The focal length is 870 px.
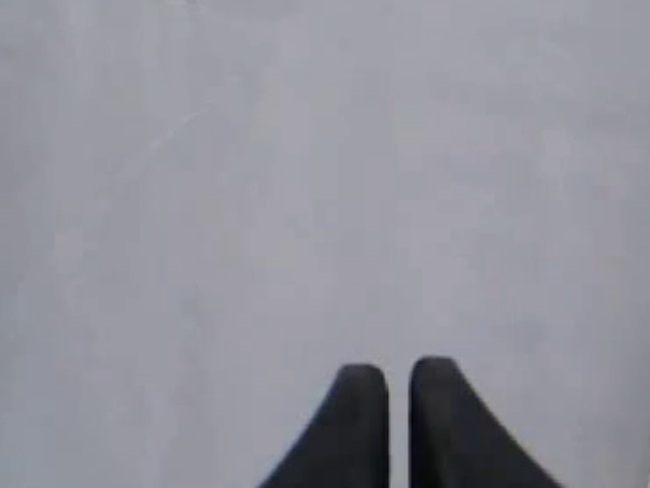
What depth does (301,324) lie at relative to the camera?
2.818 ft

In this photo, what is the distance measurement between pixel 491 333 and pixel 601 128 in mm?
240

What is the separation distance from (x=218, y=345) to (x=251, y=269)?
0.08 meters

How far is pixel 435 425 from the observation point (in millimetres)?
95

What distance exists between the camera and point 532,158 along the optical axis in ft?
2.88

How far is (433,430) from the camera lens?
94 millimetres

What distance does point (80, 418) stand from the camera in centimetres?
84.7

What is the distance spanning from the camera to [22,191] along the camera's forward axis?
0.85m

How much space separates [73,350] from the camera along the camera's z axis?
84.9cm

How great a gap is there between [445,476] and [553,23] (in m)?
0.87

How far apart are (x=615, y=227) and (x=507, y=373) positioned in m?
0.19

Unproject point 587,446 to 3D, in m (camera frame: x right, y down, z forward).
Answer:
(0.262, 0.202, 0.867)

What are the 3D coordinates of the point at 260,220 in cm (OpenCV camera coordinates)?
(-6.3, -2.4, 86.1)

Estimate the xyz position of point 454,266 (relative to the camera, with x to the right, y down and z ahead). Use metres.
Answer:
(0.130, 0.022, 0.869)

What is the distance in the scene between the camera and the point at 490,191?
875 millimetres

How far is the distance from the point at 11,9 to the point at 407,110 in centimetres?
39.5

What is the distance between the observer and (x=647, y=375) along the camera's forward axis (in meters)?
0.88

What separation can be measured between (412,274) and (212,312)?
0.656 ft
